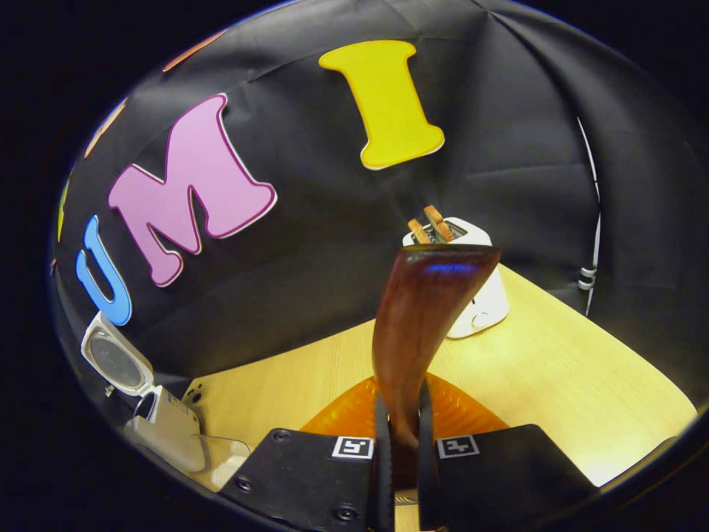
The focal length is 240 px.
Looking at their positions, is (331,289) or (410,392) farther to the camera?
(331,289)

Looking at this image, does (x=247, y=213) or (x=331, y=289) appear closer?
(x=247, y=213)

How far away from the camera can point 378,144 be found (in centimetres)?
35.2

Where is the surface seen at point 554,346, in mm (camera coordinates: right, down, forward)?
(261, 123, 214)

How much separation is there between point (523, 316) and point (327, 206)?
0.39 metres

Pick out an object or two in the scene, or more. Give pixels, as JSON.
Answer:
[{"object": "wooden spoon", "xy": [417, 325]}, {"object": "table", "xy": [586, 384]}, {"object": "toaster", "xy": [481, 300]}]

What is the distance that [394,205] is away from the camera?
0.42m

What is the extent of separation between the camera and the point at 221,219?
0.37 metres

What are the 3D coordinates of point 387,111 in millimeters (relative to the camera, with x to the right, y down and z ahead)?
(41, -296, 317)

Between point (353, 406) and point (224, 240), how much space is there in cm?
40.3

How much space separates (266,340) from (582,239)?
2.577ft

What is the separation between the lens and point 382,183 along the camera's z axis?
392 millimetres

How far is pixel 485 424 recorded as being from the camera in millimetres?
66

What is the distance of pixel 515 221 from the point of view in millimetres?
390

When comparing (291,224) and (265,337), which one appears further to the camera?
(265,337)

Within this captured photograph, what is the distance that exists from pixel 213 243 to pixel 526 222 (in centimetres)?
61.3

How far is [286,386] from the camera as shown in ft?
1.43

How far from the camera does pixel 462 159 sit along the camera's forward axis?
37.1cm
